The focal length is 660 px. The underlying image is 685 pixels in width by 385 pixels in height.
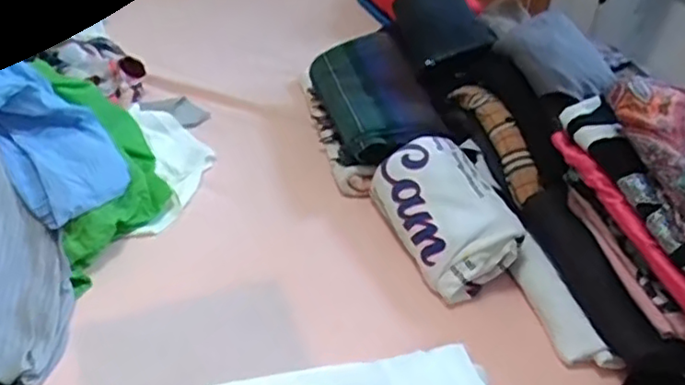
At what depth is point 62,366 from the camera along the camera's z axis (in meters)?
0.765

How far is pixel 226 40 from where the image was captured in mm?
2097

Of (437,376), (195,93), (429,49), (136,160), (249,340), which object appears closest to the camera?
(437,376)

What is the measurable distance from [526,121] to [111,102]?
661 millimetres

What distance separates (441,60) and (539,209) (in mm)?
329

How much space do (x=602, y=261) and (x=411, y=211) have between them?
0.262 m

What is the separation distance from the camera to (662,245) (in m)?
0.764

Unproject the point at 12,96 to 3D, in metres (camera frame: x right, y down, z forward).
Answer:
(-0.426, -0.124, 0.847)

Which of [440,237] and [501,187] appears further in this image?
[501,187]

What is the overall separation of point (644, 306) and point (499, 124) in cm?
34.1

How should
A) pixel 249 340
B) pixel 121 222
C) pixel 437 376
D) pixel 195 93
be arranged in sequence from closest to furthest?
1. pixel 437 376
2. pixel 249 340
3. pixel 121 222
4. pixel 195 93

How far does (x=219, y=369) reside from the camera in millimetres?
789

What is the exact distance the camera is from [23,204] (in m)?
0.832

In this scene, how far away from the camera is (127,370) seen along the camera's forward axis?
776 mm

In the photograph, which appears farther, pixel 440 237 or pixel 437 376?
pixel 440 237

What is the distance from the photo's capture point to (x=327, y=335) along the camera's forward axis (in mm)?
806

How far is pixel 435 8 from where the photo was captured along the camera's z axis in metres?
1.257

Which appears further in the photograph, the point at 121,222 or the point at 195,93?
the point at 195,93

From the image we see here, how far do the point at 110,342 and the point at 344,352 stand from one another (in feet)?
0.946

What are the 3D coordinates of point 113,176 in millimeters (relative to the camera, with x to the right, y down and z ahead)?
(-321, -23, 919)

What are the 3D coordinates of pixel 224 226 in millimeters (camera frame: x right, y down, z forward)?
(-177, 50, 979)

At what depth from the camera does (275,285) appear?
89.7 centimetres

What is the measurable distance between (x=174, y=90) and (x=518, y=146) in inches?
27.07
